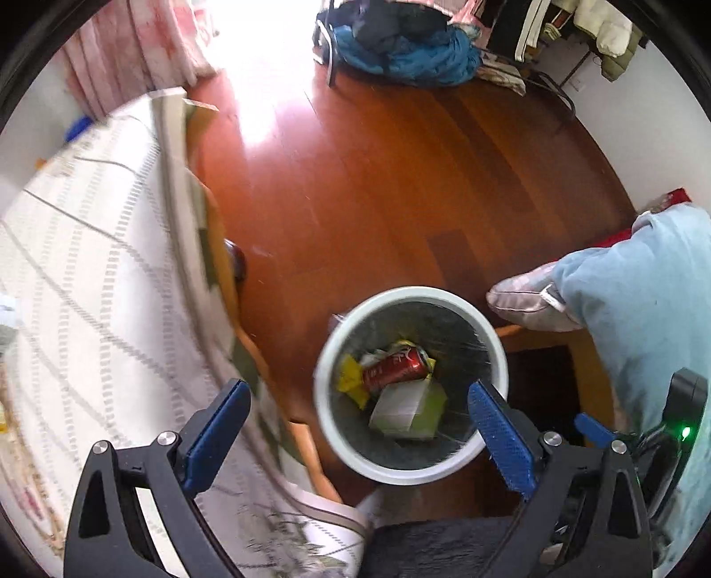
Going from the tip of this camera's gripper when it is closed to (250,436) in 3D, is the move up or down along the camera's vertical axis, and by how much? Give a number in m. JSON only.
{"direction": "down", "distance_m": 0.099}

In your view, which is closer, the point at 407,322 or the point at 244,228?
the point at 407,322

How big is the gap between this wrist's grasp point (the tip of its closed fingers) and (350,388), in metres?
0.335

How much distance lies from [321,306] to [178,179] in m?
0.403

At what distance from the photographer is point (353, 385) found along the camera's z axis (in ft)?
1.462

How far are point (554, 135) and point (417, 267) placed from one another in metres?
1.122

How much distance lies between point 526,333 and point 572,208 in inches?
31.52

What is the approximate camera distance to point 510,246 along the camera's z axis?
0.678 meters

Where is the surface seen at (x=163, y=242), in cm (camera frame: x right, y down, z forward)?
(-15.3, -4.7, 17.0)

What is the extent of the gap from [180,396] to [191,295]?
0.327 feet

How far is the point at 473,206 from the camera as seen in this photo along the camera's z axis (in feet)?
2.253

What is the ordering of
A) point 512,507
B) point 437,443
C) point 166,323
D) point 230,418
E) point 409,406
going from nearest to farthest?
point 230,418 → point 166,323 → point 437,443 → point 409,406 → point 512,507

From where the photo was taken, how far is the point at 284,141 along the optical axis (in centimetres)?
65.1

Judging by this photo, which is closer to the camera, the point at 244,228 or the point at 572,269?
the point at 572,269

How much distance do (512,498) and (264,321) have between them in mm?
822

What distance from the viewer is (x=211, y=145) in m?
0.620

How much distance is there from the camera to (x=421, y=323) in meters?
0.404

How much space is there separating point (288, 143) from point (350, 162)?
0.616 ft

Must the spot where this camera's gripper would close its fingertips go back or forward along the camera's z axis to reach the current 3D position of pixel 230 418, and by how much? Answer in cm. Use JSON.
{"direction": "back", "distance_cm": 4.4}

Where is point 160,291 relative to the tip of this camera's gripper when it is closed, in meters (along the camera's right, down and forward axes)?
(-0.137, -0.042, 0.022)

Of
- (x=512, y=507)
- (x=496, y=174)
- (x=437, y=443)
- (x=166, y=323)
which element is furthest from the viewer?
(x=496, y=174)

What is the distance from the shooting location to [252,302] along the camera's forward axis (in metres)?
0.553

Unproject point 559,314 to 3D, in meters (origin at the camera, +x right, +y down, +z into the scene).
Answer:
(0.249, 0.015, 0.270)

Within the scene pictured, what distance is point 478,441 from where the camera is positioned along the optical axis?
288 millimetres

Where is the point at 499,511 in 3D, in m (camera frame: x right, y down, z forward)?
(0.399, 0.592, 0.521)

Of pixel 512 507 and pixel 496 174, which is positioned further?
pixel 496 174

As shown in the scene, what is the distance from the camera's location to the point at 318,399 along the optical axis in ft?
0.920
